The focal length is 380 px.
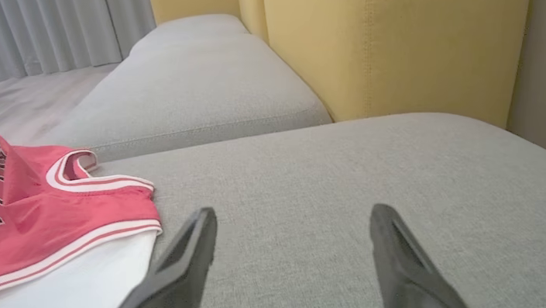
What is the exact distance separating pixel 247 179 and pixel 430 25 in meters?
0.428

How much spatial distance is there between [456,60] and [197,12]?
254.1 centimetres

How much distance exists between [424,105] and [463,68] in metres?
0.087

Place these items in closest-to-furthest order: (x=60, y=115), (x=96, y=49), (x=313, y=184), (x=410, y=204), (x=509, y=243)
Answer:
(x=509, y=243) → (x=410, y=204) → (x=313, y=184) → (x=60, y=115) → (x=96, y=49)

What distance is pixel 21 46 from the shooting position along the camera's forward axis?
3604mm

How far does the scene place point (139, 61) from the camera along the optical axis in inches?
49.43

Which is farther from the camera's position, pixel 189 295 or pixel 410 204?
pixel 410 204

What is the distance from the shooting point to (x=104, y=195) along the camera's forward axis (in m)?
0.354

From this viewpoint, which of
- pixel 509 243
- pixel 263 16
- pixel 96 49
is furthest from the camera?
pixel 96 49

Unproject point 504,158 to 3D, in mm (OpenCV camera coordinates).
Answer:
(241, 5, 387)

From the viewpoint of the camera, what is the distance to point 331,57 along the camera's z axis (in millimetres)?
763

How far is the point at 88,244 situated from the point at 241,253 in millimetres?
118

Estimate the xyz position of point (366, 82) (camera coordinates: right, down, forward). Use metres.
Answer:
(0.162, -0.122, 0.665)

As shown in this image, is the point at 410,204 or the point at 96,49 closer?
the point at 410,204

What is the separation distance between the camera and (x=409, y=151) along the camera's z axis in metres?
0.412

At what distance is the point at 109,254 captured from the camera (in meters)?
0.291

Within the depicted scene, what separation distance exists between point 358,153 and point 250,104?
367mm

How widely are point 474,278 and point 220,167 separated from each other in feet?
0.882

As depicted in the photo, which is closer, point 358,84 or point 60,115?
point 358,84

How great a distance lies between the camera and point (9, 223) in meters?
0.326

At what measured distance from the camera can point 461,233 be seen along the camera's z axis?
279mm

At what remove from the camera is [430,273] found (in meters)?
0.079

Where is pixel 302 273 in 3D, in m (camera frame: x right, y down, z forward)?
(0.020, 0.082, 0.256)
